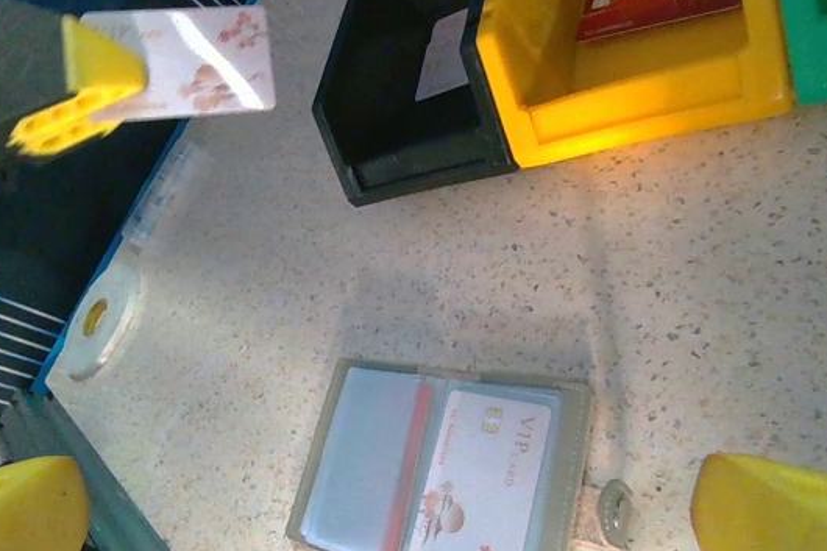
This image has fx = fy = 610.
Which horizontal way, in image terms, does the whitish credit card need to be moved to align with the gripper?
Left.
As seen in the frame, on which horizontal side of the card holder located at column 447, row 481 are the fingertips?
Left.
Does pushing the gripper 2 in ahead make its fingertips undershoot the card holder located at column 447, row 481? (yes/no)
Yes.
